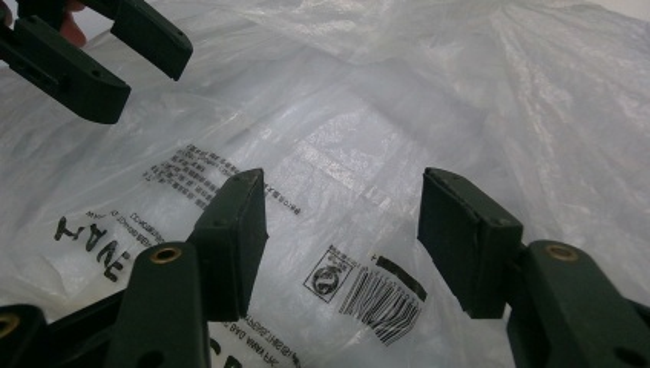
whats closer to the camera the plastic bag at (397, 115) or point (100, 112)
point (100, 112)

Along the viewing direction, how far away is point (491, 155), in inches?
6.2

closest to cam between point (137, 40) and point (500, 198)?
point (500, 198)

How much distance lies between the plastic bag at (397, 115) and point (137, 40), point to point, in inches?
5.6

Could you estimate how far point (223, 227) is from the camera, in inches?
2.8

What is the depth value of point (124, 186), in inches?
7.2

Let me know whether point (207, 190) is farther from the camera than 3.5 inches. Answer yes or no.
Yes

